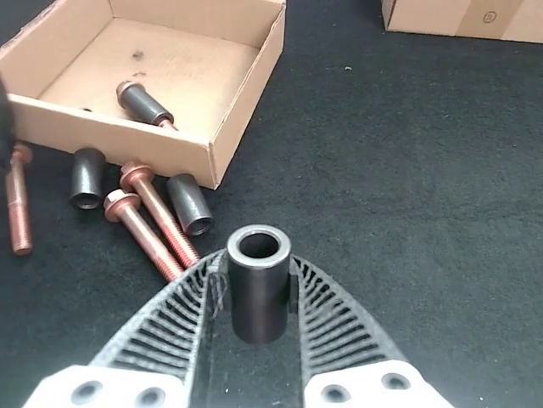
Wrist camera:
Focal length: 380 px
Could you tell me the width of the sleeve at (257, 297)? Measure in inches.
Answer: It's about 0.7in across.
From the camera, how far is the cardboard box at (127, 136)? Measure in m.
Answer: 0.219m from the camera.
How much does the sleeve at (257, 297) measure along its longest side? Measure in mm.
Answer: I'd guess 41mm.
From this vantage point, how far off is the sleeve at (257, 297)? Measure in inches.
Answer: I'd say 4.6in.
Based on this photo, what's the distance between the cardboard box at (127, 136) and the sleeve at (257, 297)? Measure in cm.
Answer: Close to 14.4cm.
